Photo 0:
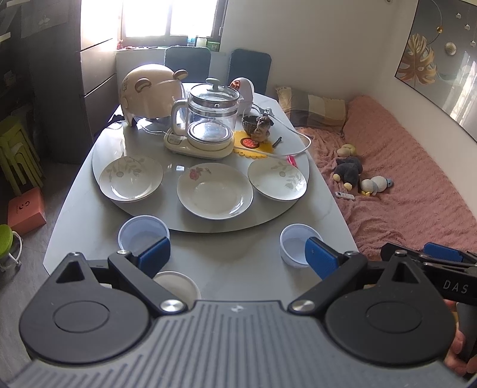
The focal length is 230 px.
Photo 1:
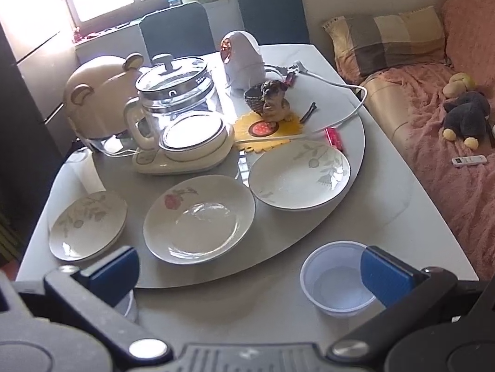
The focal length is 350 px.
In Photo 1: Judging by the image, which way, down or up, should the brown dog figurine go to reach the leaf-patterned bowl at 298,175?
Down

